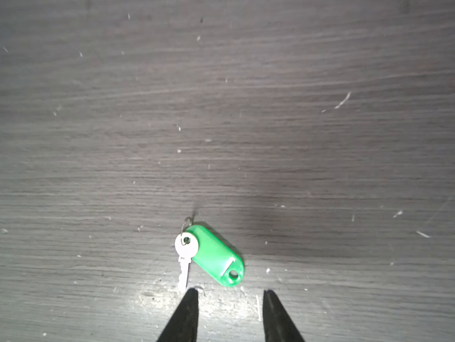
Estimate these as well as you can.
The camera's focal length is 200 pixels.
Fingertips: closer than 0.9 inches to the keys located at (209,251)?
=> No
